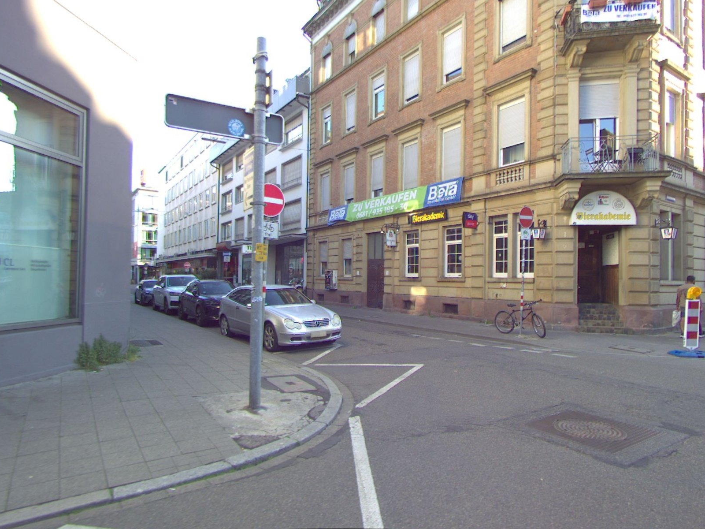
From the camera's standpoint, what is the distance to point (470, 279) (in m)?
16.1

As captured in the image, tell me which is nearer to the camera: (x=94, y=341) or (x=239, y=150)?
(x=239, y=150)

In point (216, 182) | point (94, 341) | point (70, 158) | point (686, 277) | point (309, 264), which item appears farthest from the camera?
point (216, 182)

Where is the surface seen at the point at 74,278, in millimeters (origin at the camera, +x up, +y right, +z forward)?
(-202, -4174, 6439)

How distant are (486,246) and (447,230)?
533 cm

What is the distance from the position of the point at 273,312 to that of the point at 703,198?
53.7 feet

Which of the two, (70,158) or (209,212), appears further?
(209,212)

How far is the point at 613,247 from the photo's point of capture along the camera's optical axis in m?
13.9

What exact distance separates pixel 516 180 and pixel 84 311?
13000mm

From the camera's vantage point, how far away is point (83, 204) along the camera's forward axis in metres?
6.57

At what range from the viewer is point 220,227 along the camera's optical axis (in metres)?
42.0

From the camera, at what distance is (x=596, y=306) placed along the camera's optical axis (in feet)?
45.8

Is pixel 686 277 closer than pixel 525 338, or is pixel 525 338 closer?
pixel 525 338

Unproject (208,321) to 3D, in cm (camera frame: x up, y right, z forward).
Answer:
(-186, -489, 1458)

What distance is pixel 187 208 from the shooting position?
170 feet

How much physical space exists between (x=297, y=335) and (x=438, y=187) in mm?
10454

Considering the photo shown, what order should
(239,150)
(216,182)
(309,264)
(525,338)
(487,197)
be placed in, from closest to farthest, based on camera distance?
1. (239,150)
2. (525,338)
3. (487,197)
4. (309,264)
5. (216,182)

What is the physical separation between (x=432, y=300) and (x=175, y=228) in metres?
47.9

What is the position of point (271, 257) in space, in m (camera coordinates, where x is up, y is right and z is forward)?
(0.53, -6.17, 32.80)

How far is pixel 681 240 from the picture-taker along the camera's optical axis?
14.9 metres

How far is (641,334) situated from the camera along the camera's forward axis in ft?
40.0

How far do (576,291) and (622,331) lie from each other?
8.96ft

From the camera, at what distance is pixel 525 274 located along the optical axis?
1436 cm
